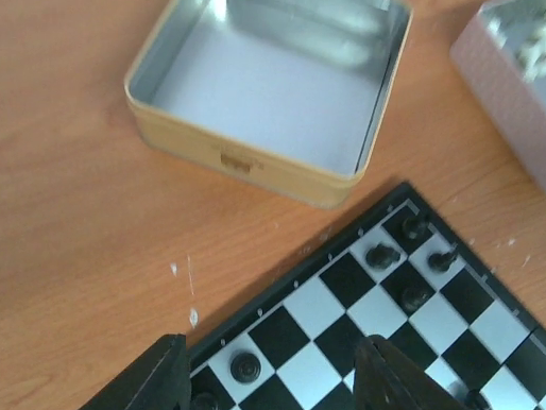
Jaw opening for the black pawn at column 245, row 365 in inches? Tell me briefly.
Answer: About 0.8 inches across.
How far does the black pawn at column 245, row 365 lie from the point of view of this shot in inches? Tell me briefly.
Answer: 10.5 inches from the camera.
What depth would a depth sensor at the camera report for the board at column 473, row 337 in inches? Tell me briefly.
Answer: Close to 11.4 inches.
